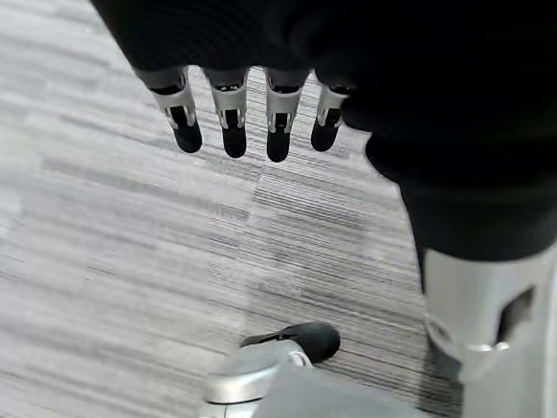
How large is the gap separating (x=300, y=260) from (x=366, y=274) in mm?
141

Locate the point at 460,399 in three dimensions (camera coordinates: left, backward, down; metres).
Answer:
(-0.339, -0.546, 0.355)

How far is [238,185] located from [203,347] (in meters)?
0.365

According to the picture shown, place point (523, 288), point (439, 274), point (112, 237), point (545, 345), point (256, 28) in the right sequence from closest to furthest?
point (256, 28)
point (439, 274)
point (523, 288)
point (545, 345)
point (112, 237)

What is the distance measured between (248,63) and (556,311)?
0.423 meters

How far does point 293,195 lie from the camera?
0.708 metres

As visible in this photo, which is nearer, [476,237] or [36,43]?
[476,237]

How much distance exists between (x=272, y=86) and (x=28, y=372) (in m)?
0.762

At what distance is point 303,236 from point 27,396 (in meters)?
0.629

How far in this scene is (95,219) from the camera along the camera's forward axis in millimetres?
685

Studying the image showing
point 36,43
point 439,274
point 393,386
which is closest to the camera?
point 439,274

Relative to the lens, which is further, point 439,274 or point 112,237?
point 112,237

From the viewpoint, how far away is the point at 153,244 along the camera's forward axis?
0.663m

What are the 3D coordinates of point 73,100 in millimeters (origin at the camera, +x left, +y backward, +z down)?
(554, -814, -291)

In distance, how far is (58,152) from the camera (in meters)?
0.754

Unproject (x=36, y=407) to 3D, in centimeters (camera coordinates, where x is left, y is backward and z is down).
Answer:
(46.1, -54.8, 37.8)

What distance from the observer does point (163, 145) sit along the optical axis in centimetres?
76.2

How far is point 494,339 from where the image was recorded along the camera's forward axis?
0.251m

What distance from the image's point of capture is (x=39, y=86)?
2.730 ft

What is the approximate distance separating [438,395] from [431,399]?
0.017 m

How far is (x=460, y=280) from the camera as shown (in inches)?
5.21

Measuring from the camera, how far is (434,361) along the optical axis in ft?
1.877

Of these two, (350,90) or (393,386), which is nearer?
(350,90)
